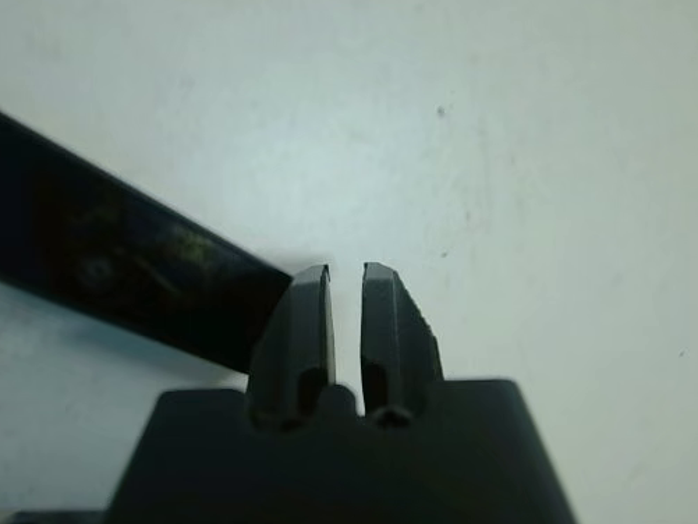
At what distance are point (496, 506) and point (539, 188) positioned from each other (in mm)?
158

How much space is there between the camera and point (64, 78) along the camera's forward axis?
0.299ft

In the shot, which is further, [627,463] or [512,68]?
[627,463]

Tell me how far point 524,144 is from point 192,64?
0.412 ft

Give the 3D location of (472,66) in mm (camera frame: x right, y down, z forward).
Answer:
(43, -68, 149)

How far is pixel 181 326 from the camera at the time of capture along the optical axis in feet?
0.351

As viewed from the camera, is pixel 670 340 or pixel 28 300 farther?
pixel 670 340

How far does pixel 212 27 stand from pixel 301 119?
30 millimetres

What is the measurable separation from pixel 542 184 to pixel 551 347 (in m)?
0.079

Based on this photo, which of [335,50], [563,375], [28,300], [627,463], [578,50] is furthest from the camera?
[627,463]

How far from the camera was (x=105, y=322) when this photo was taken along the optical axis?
99 mm

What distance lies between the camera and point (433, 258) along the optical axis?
0.153 m

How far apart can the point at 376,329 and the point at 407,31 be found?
0.099m

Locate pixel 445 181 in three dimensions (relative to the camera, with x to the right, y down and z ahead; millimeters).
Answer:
(34, -29, 151)

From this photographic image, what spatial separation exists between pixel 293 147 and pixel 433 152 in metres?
0.052

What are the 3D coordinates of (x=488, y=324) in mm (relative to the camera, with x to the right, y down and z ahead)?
(59, 26, 174)

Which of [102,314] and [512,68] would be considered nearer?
[102,314]

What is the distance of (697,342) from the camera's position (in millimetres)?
289

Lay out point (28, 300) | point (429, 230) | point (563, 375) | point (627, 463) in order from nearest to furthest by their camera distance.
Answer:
1. point (28, 300)
2. point (429, 230)
3. point (563, 375)
4. point (627, 463)

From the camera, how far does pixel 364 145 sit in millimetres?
132

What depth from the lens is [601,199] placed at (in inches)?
7.93

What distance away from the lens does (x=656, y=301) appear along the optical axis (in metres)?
0.247

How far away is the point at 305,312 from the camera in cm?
9.1
